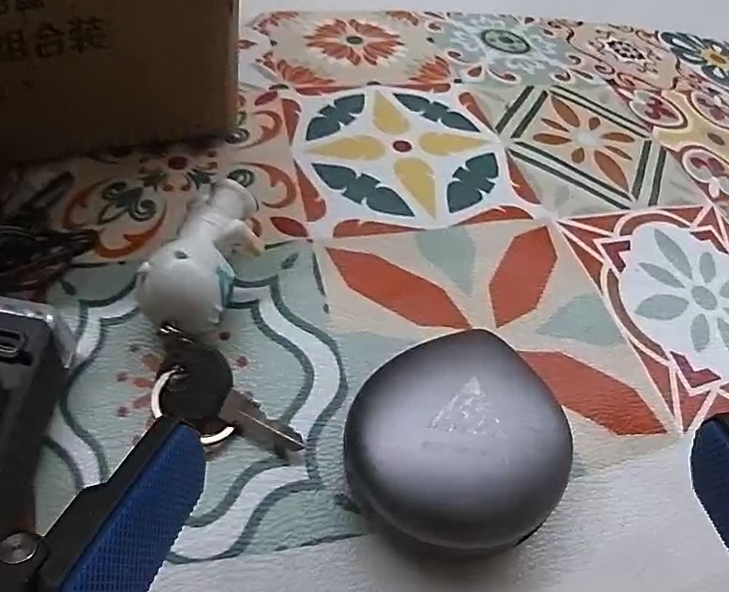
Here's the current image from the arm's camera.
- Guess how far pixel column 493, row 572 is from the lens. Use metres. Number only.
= 0.131
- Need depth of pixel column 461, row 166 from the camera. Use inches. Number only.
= 9.2
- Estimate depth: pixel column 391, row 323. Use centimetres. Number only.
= 17.9
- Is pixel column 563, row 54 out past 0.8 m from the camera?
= No.
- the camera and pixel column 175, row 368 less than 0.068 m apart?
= No.
